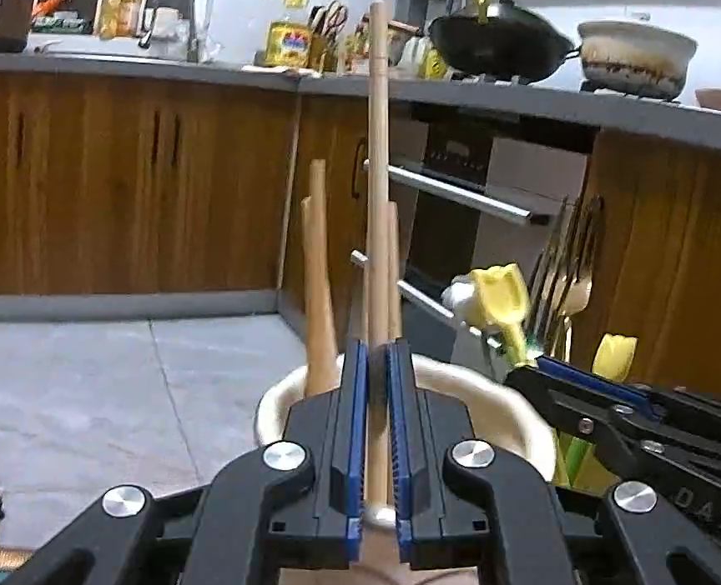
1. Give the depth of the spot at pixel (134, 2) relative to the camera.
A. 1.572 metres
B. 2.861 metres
A
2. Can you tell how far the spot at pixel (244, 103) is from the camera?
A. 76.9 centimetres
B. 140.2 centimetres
B
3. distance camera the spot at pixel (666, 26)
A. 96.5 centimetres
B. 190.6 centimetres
A
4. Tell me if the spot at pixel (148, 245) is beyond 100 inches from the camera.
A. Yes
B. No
B
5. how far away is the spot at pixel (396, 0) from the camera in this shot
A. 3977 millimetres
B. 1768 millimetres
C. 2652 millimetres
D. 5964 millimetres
B
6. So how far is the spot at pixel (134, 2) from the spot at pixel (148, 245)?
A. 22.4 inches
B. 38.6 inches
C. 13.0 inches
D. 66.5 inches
B
